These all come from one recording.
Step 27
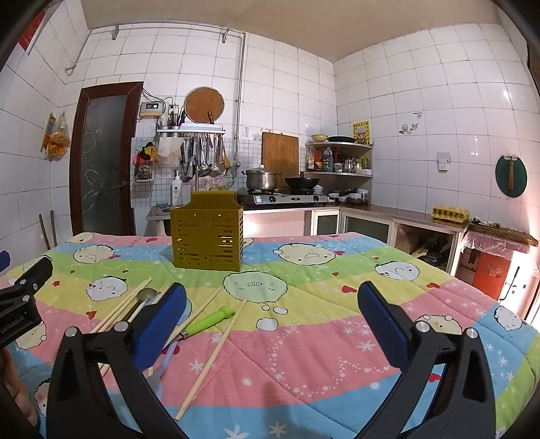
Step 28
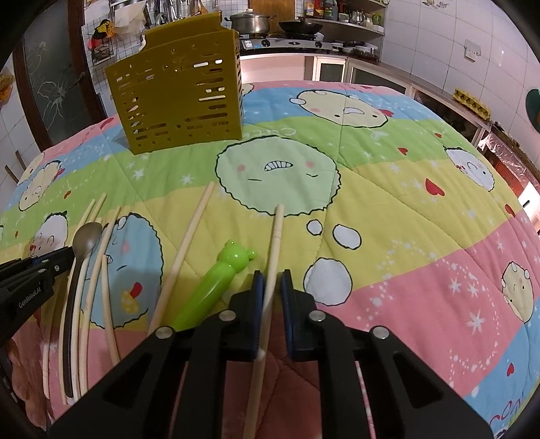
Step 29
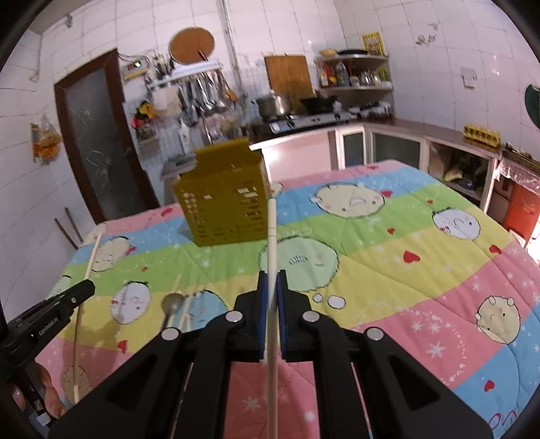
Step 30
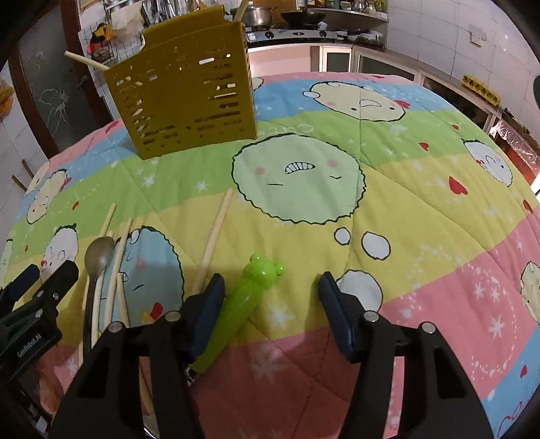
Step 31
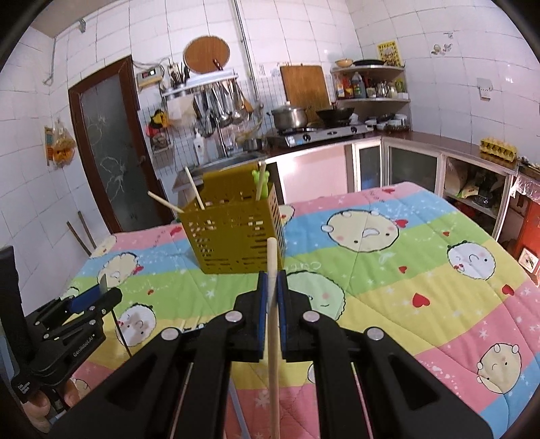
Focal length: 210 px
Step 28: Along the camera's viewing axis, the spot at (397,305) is 0.11 m out.
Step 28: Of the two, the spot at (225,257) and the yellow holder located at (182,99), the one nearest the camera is the spot at (225,257).
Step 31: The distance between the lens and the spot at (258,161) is 1.15 m.
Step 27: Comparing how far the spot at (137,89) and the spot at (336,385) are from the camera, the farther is the spot at (137,89).
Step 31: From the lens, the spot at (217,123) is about 1.40 m away.
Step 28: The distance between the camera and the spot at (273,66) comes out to 1.00 m.
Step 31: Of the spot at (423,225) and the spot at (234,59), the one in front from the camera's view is the spot at (423,225).
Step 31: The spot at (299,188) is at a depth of 1.38 m.
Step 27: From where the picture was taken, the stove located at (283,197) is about 1.57 m away.
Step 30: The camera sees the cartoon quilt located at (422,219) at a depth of 0.13 m.
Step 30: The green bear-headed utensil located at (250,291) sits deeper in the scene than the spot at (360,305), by 0.03 m.
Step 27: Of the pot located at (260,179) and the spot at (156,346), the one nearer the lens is the spot at (156,346).
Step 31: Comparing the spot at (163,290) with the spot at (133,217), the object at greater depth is the spot at (133,217).
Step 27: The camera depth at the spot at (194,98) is 1.53 m.
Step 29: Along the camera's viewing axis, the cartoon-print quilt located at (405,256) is 0.25 m out.
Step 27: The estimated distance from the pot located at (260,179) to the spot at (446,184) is 1.64 m.
